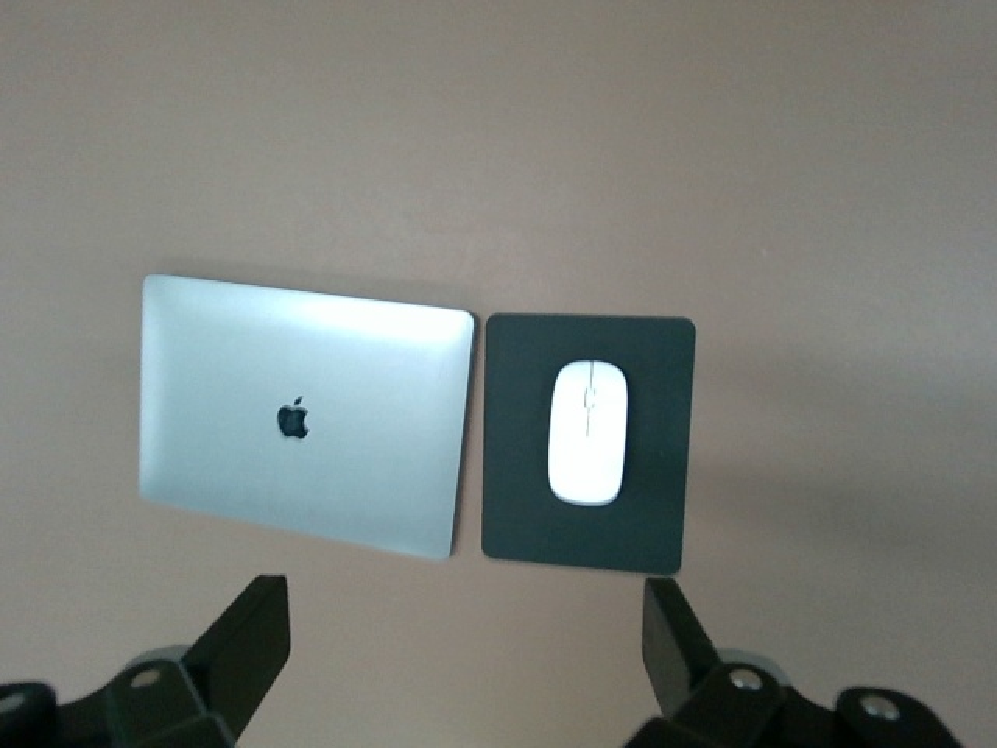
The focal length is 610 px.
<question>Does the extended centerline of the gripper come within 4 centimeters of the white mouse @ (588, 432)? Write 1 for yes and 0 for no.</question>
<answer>0</answer>
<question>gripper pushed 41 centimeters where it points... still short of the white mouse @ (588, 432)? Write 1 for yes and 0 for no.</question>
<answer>0</answer>
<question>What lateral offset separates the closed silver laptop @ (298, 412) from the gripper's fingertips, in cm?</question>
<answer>left 16.8 centimeters</answer>
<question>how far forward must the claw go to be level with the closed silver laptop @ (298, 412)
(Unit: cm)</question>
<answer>around 35.9 centimeters</answer>
